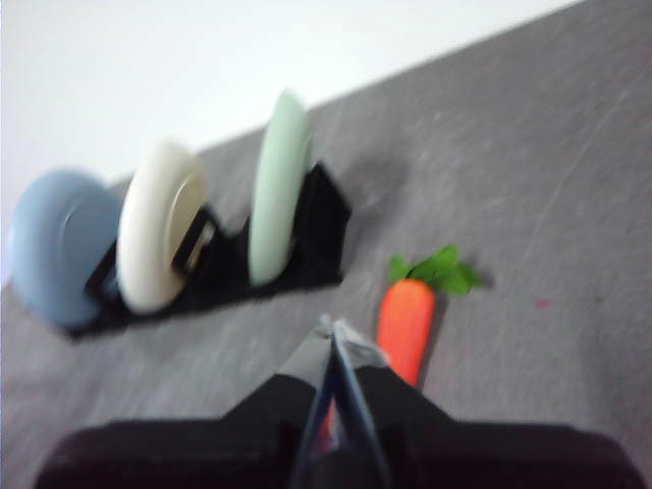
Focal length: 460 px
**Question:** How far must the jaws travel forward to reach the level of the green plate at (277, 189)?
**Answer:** 249 millimeters

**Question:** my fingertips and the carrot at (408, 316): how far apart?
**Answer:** 229 millimeters

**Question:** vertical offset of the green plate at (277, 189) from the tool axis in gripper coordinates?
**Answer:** 22 millimeters down

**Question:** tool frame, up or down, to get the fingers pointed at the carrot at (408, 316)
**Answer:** down

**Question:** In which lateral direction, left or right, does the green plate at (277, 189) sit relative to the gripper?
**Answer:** left

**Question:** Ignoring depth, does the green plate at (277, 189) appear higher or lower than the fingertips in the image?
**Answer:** higher

